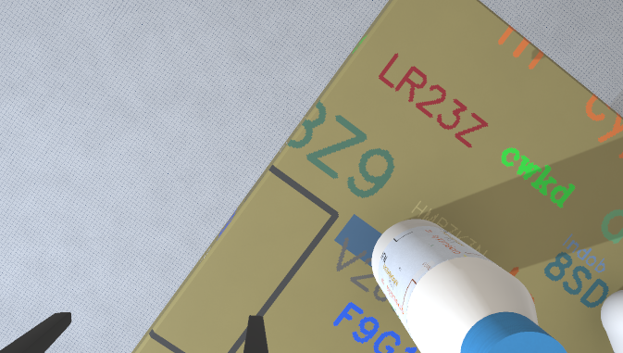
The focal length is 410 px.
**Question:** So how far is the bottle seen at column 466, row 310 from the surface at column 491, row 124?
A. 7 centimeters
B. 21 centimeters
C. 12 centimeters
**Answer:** C

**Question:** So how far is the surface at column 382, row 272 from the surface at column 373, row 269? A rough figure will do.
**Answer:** 2 centimeters

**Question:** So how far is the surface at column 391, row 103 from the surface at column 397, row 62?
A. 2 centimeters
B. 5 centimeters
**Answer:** A

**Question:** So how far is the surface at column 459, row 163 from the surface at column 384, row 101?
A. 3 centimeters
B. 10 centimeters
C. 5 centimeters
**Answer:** C

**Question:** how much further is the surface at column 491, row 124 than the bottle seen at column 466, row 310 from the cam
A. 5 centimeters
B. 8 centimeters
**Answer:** B

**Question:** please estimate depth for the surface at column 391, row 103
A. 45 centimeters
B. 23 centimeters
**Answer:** B

